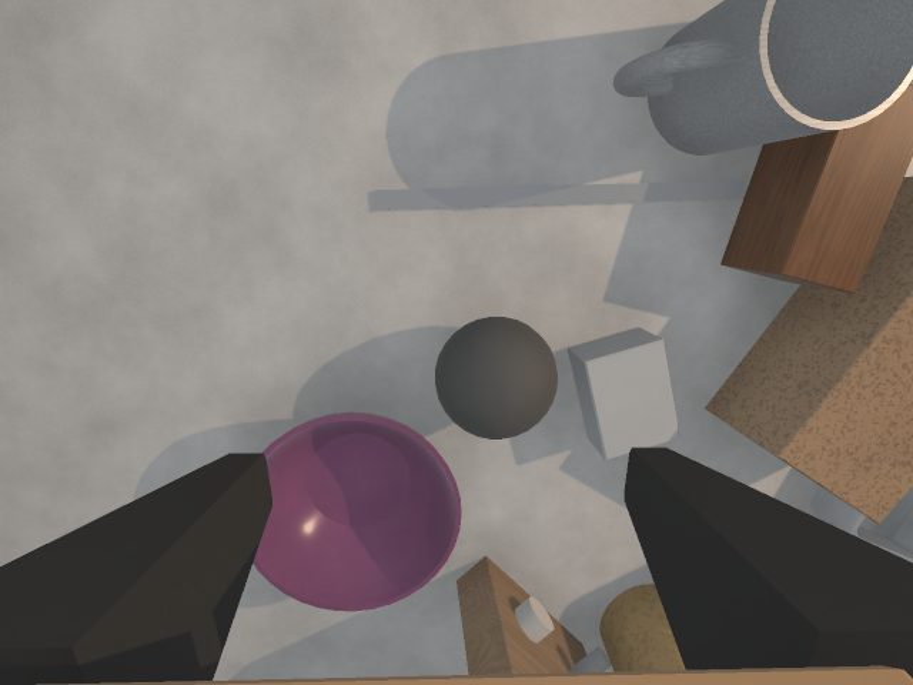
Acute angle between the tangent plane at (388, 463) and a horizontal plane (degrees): 2
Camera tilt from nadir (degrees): 15
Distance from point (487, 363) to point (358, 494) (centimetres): 13.6
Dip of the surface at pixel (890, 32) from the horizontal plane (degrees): 90
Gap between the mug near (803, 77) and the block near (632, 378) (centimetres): 10.3
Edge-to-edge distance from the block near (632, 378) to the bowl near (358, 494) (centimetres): 8.7
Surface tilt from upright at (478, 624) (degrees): 0
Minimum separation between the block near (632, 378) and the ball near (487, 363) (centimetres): 1.7
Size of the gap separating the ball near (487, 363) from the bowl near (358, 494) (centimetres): 1.7
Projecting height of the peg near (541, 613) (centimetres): 1.2
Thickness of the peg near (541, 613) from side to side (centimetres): 2.2
